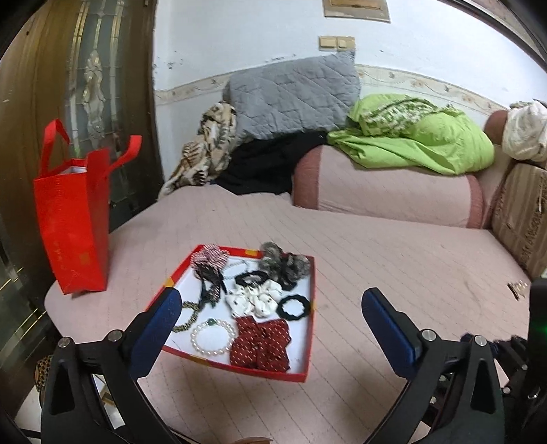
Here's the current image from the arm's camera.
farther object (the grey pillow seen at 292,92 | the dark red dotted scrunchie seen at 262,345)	The grey pillow.
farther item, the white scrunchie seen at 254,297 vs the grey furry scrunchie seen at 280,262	The grey furry scrunchie.
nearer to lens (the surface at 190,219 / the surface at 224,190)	The surface at 190,219.
